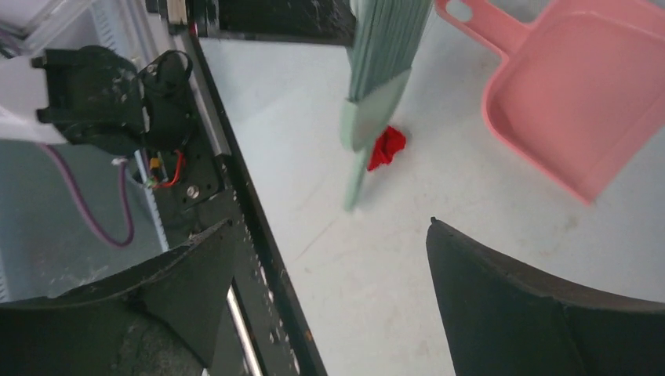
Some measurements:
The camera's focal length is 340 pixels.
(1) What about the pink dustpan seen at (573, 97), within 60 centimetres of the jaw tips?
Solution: yes
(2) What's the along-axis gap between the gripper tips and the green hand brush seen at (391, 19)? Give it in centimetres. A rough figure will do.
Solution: 12
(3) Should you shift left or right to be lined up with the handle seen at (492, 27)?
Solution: right
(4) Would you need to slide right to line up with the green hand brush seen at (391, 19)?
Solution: yes
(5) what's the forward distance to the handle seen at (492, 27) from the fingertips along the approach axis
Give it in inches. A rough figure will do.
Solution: 8
